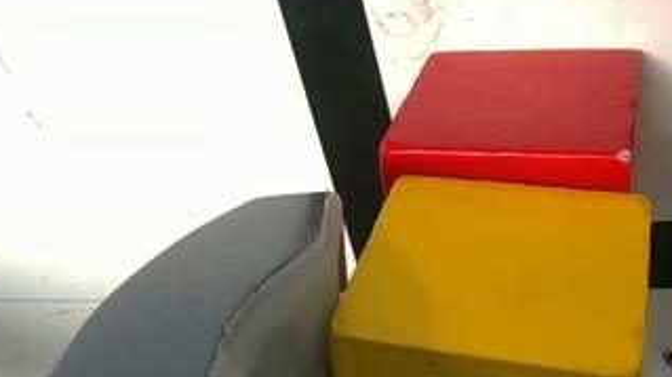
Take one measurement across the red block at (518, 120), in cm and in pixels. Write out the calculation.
Actual size ~ 4.0 cm
Endpoints: (392, 123), (636, 119)
Size in the image = sqrt((636 - 392)**2 + (123 - 119)**2) = 244 px
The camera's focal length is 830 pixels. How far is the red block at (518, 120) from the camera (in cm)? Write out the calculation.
Depth = focal length * actual size / size in the image = 830 * 4.0 / 244 = 13.6 cm
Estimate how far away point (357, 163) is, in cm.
18.9
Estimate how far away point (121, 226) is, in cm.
22.6
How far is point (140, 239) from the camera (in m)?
0.227
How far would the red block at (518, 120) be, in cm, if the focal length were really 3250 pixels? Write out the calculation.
Depth = focal length * actual size / size in the image = 3250 * 4.0 / 244 = 53.3 cm
